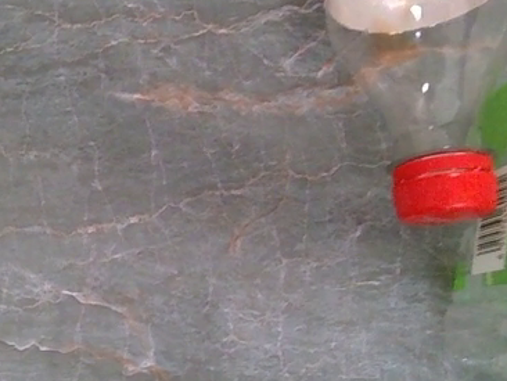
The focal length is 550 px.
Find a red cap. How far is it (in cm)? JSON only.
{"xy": [449, 186], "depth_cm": 16.1}
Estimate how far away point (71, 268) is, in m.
0.201
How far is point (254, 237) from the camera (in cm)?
20.3
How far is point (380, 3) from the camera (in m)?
0.171
